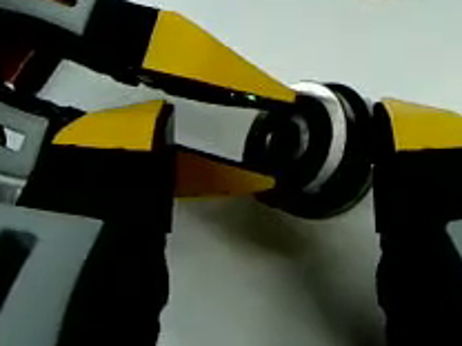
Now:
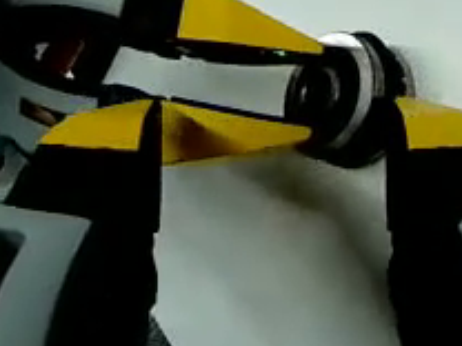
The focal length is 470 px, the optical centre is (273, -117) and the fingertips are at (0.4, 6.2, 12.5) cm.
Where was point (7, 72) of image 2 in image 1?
out of view
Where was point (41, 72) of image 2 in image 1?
out of view
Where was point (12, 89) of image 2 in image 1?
out of view
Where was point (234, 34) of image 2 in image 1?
[203, 71]
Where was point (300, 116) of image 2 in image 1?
[264, 164]
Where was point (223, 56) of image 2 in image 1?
[186, 91]
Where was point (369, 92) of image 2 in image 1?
[341, 145]
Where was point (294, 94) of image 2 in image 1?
[257, 139]
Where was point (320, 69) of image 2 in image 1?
[289, 118]
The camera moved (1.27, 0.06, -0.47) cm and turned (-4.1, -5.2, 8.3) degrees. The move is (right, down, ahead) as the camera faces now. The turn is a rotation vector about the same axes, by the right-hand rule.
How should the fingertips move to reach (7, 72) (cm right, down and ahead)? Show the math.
Match in image 1: out of view, so can't triangulate
Depth ≈ 13.9 cm
Right of the camera ≈ -9.5 cm
Down from the camera ≈ 6.7 cm
Offset = (right, down, depth) - fingertips = (-9.5, 6.7, 13.9) - (0.4, 6.2, 12.5) = (-9.9, 0.5, 1.4) cm
If I closed now, would that point be between the fingertips? no
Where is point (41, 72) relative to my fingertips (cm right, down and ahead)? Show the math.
Match in image 1: out of view, so can't triangulate
Depth ≈ 14.9 cm
Right of the camera ≈ -8.6 cm
Down from the camera ≈ 7.0 cm
Offset = (right, down, depth) - fingertips = (-8.6, 7.0, 14.9) - (0.4, 6.2, 12.5) = (-9.0, 0.8, 2.4) cm
If I closed now, would that point be between the fingertips? no
